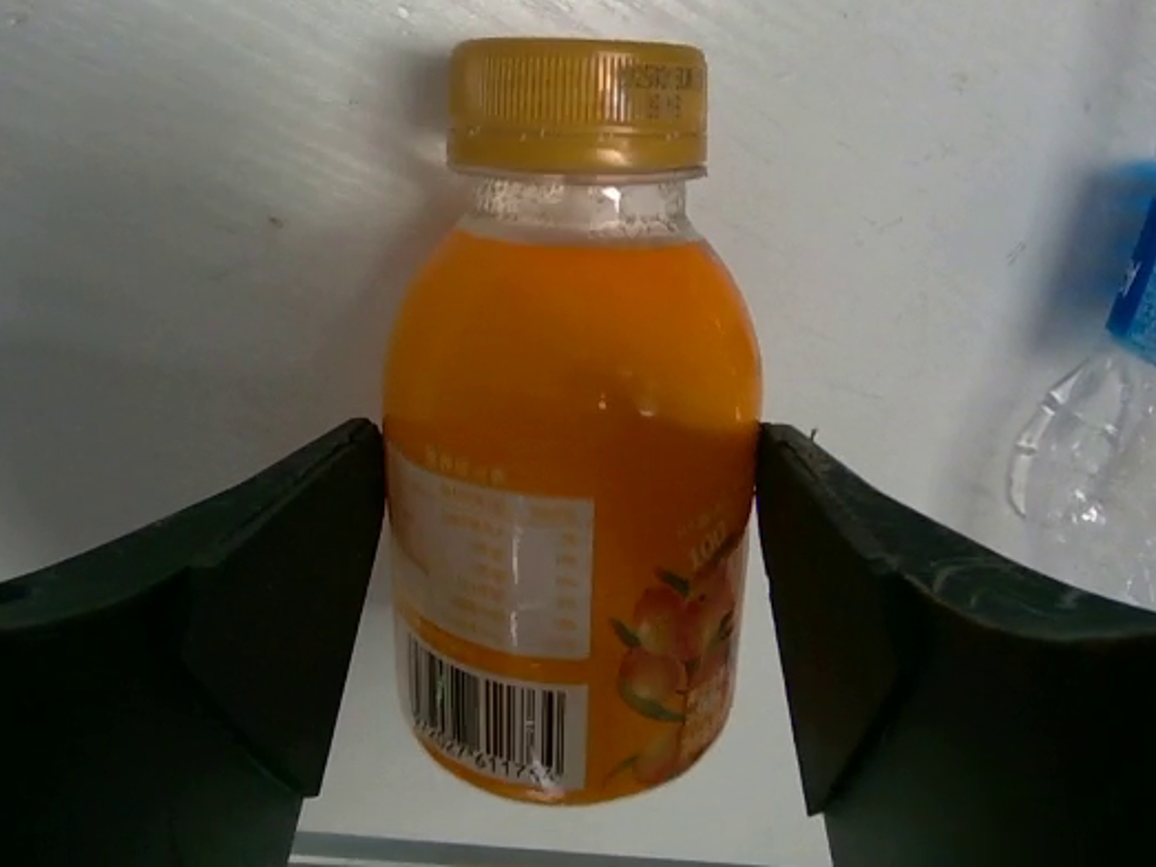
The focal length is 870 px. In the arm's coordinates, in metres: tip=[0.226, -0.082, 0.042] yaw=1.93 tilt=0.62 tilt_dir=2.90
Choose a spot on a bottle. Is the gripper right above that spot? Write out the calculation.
Bottle: at (573, 379)
Spot straight below the gripper: (566, 442)
Error right in the picture: about -0.008 m
Error up in the picture: about 0.024 m
Picture right, in the arm's axes = (cos(yaw), sin(yaw)) = (cos(1.93), sin(1.93)) = (-0.352, 0.936)
Picture up, in the arm's axes = (-sin(yaw), cos(yaw)) = (-0.936, -0.352)
Move = error right * picture right + error up * picture up = -0.008 * (-0.352, 0.936) + 0.024 * (-0.936, -0.352) = (-0.020, -0.016) m
Target = tip + move = (0.226, -0.082) + (-0.020, -0.016) = (0.206, -0.098) m
Distance to move = sqrt((-0.020)^2 + (-0.016)^2) = 0.026 m
Lined up (within 0.02 m)? 0.026 >= 0.02, so no
